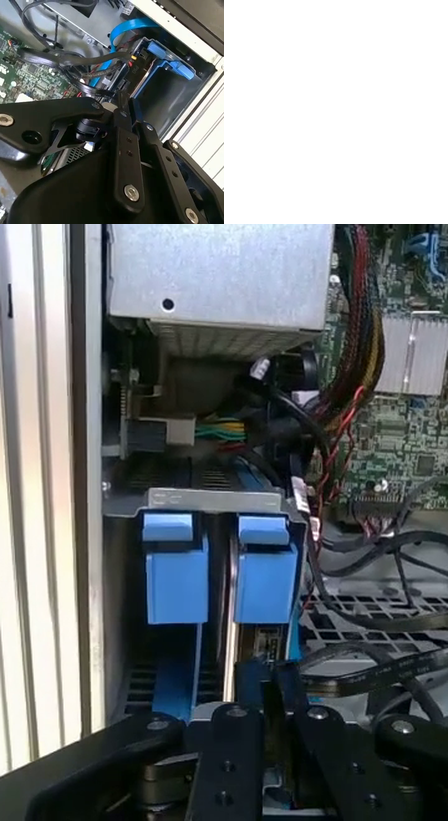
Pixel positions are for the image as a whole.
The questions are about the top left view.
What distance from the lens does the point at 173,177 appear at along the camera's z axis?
0.081 metres

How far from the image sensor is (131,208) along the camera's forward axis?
60 mm

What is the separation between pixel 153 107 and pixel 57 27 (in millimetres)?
191

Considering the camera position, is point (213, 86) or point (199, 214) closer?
point (199, 214)

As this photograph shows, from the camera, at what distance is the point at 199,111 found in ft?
1.104

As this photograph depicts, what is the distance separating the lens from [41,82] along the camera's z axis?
307 mm

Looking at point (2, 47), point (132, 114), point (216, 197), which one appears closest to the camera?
point (216, 197)

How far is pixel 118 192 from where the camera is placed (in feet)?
0.208

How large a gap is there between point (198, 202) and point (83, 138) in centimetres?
7.1

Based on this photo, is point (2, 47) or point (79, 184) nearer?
point (79, 184)

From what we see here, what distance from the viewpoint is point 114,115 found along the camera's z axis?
120 millimetres

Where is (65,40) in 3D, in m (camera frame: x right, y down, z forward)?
(-0.074, -0.114, 0.297)

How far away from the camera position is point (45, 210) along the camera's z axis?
5.5 centimetres

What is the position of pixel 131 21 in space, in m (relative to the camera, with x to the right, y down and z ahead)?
(0.016, -0.075, 0.152)

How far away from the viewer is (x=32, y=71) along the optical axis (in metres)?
0.301

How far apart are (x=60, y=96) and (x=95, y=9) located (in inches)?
6.11

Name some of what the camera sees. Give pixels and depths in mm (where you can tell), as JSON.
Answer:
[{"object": "blue ribbon cable", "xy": [124, 28]}, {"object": "motherboard", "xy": [7, 70], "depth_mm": 300}, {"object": "blue caddy", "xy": [170, 63], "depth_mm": 191}]

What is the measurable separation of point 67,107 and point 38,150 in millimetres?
35
